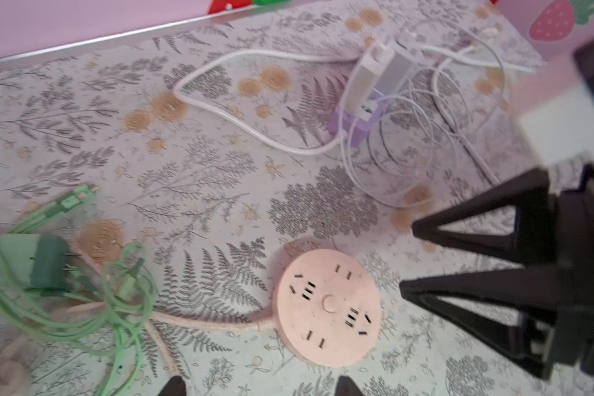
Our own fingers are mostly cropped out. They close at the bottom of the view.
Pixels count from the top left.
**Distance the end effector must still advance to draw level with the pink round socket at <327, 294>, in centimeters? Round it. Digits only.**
15

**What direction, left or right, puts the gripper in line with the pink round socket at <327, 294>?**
right

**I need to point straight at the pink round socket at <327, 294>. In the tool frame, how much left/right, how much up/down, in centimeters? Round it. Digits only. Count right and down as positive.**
6, 9

